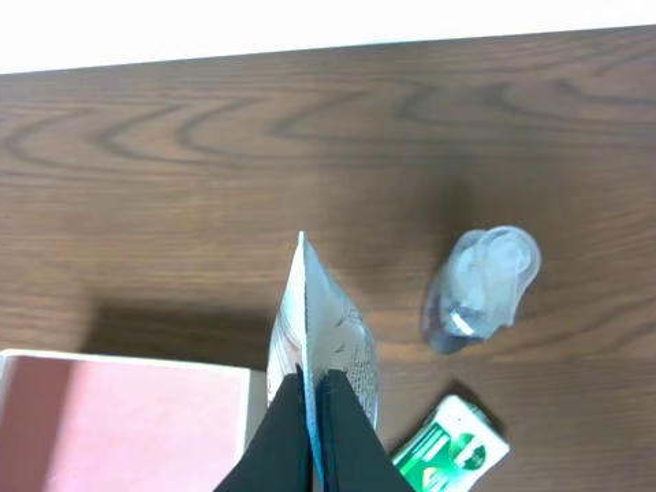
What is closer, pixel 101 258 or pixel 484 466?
pixel 484 466

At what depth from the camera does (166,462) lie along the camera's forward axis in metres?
0.376

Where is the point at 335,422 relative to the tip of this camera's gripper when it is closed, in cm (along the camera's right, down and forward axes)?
(0.4, -0.7, -2.5)

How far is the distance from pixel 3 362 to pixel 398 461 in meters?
0.310

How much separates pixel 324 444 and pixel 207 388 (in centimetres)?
35.5

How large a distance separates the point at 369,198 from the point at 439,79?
0.528 feet

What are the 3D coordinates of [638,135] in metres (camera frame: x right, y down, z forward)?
(0.312, -0.111, 0.450)

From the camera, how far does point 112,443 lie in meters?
0.384

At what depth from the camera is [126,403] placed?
39.4 centimetres

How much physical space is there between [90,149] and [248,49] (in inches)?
8.27

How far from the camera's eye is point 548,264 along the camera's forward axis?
0.414m

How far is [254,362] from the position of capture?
401mm

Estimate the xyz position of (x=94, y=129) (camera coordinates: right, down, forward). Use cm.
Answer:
(-26.4, -13.2, 49.1)

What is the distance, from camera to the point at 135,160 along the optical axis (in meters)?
0.475

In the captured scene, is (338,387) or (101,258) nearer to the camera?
(338,387)

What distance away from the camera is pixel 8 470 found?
32.1 centimetres

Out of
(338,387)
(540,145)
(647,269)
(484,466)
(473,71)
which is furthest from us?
(473,71)

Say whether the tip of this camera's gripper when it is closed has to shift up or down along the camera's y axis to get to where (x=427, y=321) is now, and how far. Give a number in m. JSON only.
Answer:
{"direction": "down", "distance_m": 0.028}

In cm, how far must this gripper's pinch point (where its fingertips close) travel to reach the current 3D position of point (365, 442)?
3.2

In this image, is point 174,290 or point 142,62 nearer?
point 174,290

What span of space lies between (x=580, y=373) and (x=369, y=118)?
12.33 inches

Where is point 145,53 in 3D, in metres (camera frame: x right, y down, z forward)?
(-0.212, -0.223, 0.504)

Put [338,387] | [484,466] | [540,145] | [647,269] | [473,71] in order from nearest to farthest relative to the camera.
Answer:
[338,387] → [484,466] → [647,269] → [540,145] → [473,71]

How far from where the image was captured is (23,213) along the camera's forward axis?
0.463 meters

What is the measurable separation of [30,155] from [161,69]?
177 millimetres

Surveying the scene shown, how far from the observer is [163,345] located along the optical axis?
16.15 inches

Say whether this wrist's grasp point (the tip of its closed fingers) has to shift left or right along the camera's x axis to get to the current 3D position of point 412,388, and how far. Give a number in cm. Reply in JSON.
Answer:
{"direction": "right", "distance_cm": 7.6}
